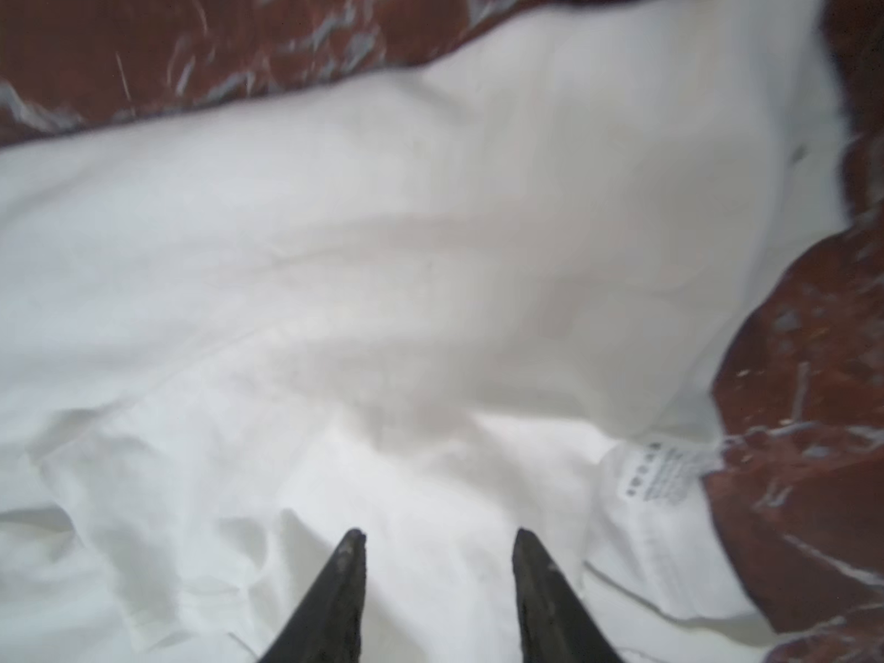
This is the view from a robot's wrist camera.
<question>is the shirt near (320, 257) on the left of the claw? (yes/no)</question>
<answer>yes</answer>
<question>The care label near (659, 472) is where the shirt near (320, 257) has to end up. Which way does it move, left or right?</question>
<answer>right</answer>
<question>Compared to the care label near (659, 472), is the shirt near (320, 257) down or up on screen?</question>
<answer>up</answer>
